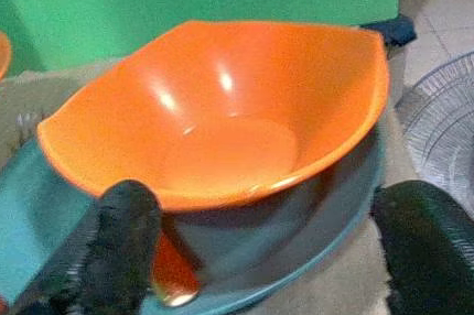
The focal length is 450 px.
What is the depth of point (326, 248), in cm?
19.5
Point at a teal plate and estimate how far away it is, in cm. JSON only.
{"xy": [31, 212], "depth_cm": 26.0}
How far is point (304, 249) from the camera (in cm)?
20.6
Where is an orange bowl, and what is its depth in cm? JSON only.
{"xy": [222, 113], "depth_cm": 31.0}
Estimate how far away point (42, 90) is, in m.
0.447
